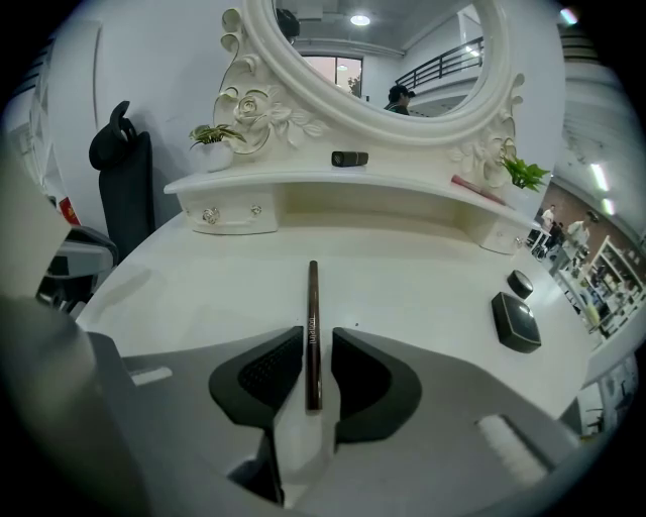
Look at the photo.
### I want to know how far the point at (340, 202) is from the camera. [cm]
29.5 cm.

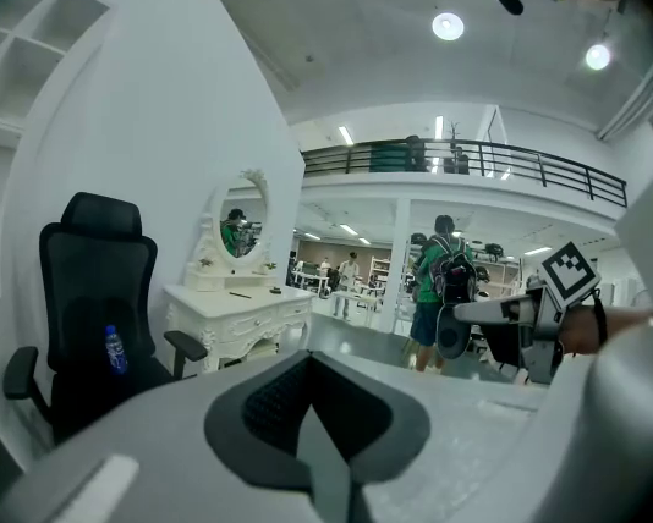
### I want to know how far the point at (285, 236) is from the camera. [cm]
169.1 cm.

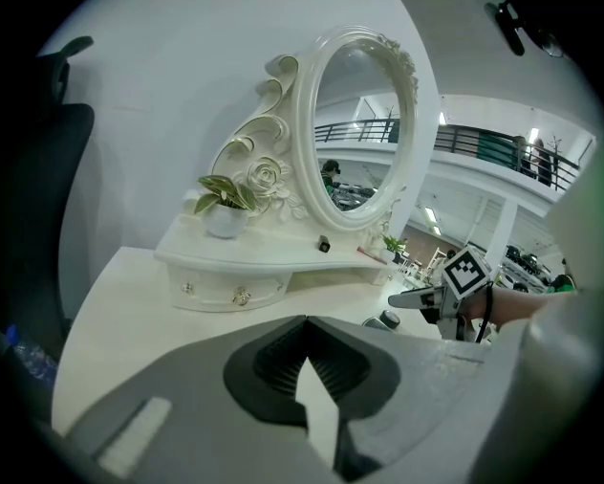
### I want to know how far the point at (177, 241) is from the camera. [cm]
12.9 cm.

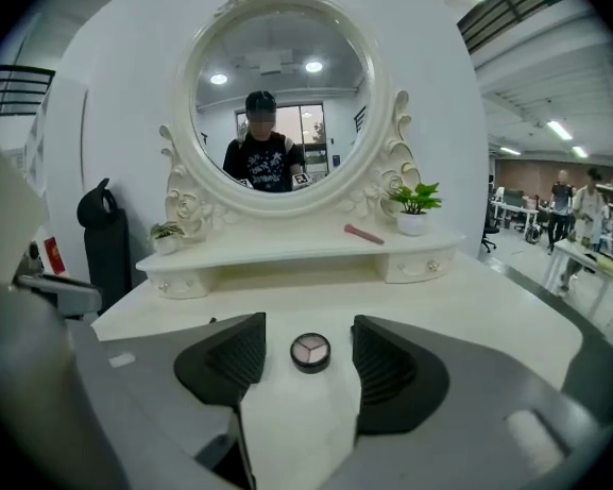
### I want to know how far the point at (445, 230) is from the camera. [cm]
28.7 cm.

